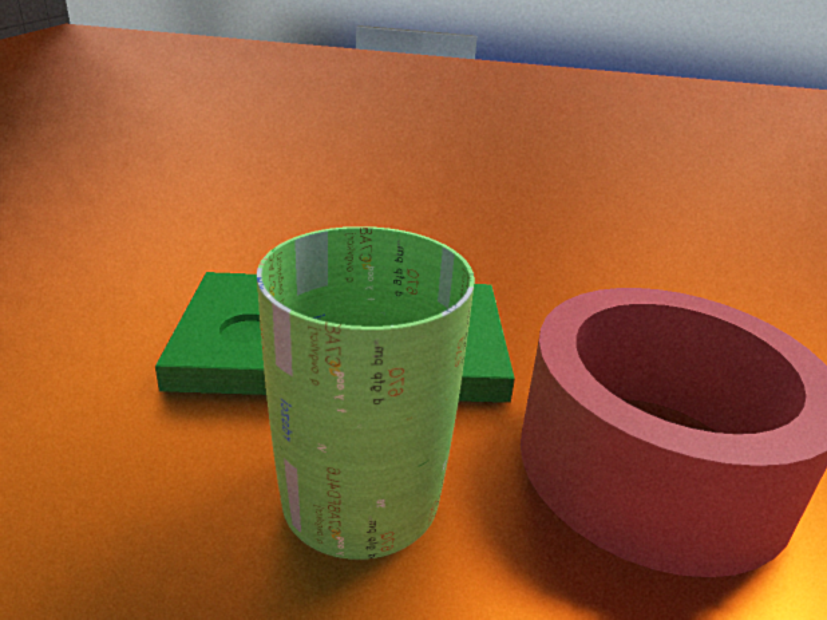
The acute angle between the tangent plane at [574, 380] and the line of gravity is 90 deg.
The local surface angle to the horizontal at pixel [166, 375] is 90 deg.
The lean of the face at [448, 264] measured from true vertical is 0 deg.
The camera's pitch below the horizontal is 31 deg.
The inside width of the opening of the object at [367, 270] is 0.058 metres.
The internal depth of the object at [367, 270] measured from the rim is 0.084 metres.
